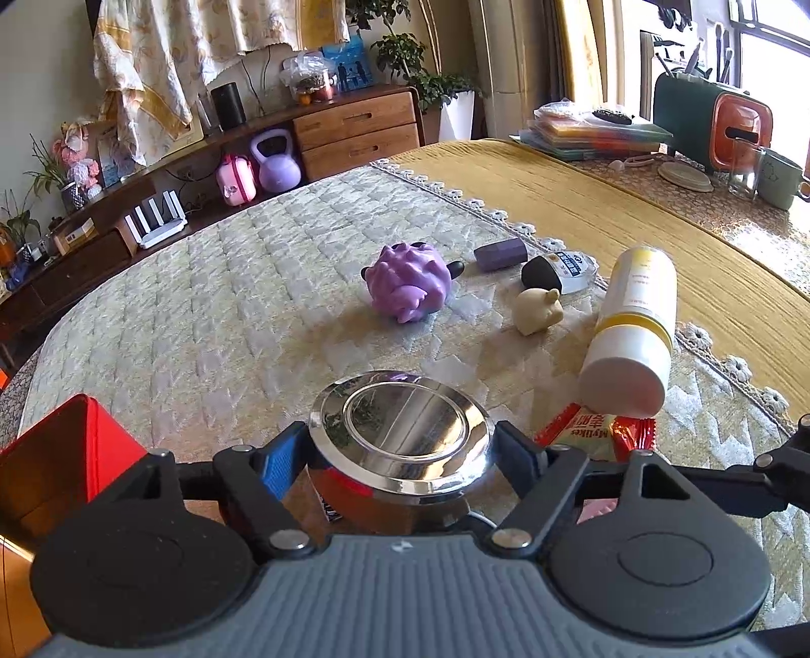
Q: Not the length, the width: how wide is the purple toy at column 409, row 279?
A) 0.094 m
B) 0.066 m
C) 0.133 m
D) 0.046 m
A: D
